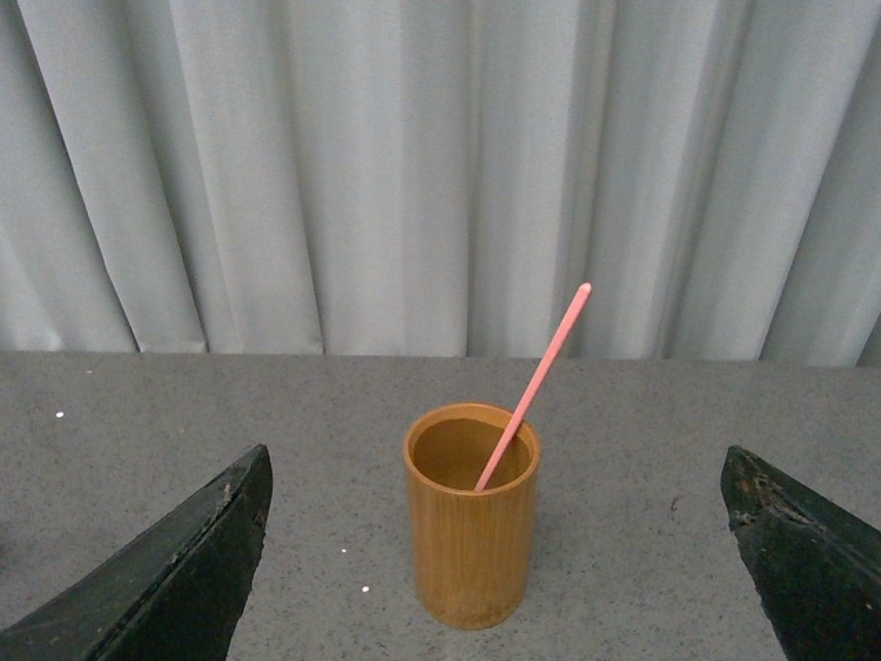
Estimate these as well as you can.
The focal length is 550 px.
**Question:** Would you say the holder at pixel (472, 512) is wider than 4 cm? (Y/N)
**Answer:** Y.

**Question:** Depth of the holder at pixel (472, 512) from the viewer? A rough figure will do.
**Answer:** Approximately 31 cm.

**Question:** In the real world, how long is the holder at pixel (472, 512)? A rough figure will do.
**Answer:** Approximately 15 cm.

